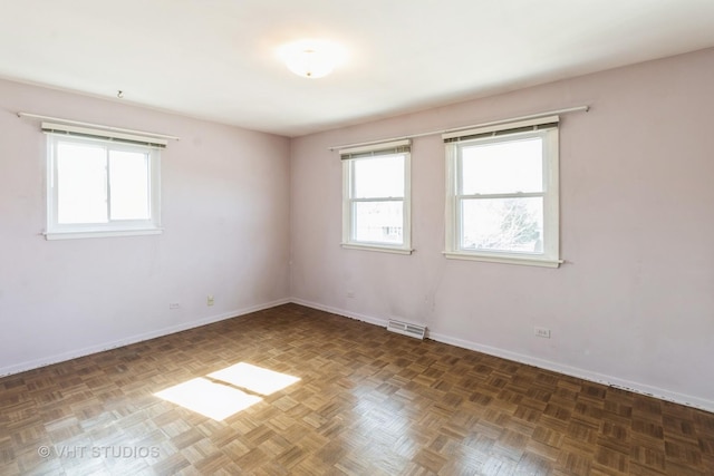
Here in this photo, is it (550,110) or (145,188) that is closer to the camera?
(550,110)

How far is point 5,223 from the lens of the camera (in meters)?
3.04

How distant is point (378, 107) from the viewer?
388 cm

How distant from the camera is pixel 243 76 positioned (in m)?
2.99

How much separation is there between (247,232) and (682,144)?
4629 millimetres

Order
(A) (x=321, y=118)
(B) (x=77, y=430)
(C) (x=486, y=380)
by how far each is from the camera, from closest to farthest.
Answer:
(B) (x=77, y=430)
(C) (x=486, y=380)
(A) (x=321, y=118)

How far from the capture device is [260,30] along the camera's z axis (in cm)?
225

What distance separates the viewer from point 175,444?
6.98 ft

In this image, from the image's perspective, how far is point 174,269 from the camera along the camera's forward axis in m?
4.19

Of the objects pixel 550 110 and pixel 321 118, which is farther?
pixel 321 118

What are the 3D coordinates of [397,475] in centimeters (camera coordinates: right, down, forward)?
(22, 128, 188)

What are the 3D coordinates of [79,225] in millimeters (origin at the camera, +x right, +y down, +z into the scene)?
(-2766, -122, 3498)

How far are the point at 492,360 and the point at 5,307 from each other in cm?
443

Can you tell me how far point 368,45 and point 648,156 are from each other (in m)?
2.30

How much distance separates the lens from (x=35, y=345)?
3213mm

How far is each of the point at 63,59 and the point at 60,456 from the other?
273 cm

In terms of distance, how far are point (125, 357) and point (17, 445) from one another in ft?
4.47

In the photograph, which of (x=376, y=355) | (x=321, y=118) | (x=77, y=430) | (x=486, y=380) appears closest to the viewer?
(x=77, y=430)

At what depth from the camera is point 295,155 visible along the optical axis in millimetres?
5398

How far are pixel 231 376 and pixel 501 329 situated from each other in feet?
8.45

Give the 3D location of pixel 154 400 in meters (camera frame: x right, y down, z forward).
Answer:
(-1.52, 1.22, 2.62)

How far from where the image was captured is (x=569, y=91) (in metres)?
3.03
